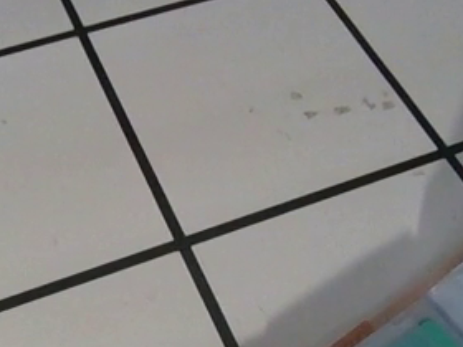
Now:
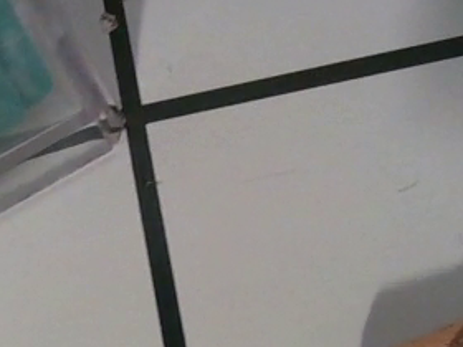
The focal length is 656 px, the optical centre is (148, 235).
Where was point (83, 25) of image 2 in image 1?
out of view
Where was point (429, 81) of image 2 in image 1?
[48, 307]
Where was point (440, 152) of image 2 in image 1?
out of view
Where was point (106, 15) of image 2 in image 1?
out of view
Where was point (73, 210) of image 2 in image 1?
out of view
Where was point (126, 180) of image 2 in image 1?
out of view
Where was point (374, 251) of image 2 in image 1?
out of view
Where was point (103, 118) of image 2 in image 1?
out of view
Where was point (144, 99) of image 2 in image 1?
out of view
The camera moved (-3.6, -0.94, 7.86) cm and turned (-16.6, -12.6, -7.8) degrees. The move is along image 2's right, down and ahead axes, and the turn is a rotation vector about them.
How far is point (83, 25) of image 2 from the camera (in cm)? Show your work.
Same point in image 1: out of view, so can't triangulate
Depth: about 12.9 cm
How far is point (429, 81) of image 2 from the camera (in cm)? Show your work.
Same point in image 1: (48, 307)
Lens distortion: small
With the camera's turn undone = (48, 307) rotated by (16.6, 12.6, 7.8) degrees = (198, 111)
Disparity in x = 198 - 429 = -231 px
Pixels from centre = 198 - 148 = 50 px
Depth = (focal length * move right - pixels from centre * move ahead) / disparity = (656 * (-3.6) - 50 * 7.86) / (-231) = (-2361.6 - 393) / (-231) = -2754.6 / (-231) = 11.9 cm
